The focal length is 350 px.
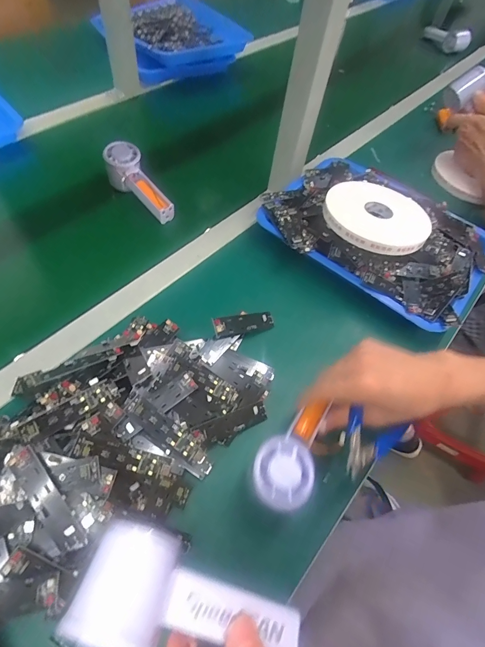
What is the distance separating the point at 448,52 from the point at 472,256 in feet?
3.80

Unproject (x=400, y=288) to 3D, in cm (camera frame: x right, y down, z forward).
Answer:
(22.3, -4.9, 49.0)

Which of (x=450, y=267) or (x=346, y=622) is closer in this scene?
(x=346, y=622)

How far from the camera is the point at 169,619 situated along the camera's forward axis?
0.21 metres

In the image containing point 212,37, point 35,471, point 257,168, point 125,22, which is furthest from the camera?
point 212,37

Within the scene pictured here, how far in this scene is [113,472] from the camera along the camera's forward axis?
0.32 metres

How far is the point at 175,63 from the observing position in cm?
78.3

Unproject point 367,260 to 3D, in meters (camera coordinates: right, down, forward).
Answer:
(0.180, -0.091, 0.498)

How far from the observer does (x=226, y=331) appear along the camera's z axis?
436mm

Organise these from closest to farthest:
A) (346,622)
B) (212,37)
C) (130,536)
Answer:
(130,536) < (346,622) < (212,37)

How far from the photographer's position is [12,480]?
296 millimetres

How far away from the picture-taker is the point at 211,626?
218mm

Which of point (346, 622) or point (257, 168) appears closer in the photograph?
point (346, 622)

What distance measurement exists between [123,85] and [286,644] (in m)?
0.96

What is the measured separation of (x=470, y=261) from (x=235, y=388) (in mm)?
411

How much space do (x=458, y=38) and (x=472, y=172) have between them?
2.702 ft

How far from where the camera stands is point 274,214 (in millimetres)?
548

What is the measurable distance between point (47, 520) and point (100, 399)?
4.20 inches

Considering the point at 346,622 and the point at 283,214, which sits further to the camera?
the point at 283,214

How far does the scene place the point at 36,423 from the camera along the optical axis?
12.85 inches

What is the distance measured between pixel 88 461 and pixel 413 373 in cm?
30.9

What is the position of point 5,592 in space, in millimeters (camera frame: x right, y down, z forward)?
(-181, 206, 266)

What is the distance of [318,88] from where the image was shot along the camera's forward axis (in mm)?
491
